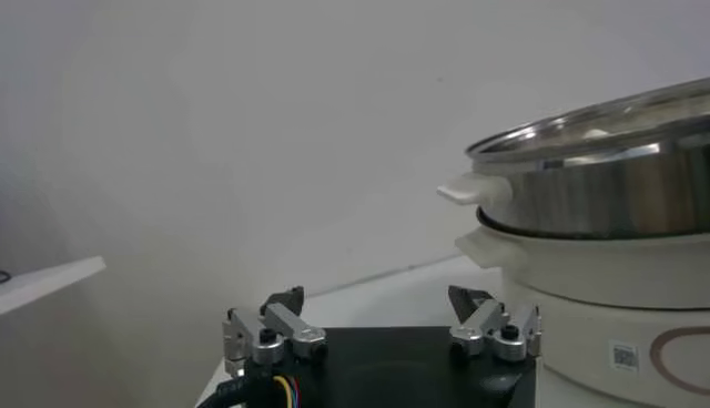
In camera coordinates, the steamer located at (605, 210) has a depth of 25 cm.
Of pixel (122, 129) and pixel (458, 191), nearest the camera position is pixel (458, 191).
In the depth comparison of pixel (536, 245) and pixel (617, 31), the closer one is pixel (536, 245).
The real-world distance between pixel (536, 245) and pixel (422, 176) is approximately 39 cm.
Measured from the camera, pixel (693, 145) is 21 cm away.
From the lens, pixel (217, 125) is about 64 cm away.
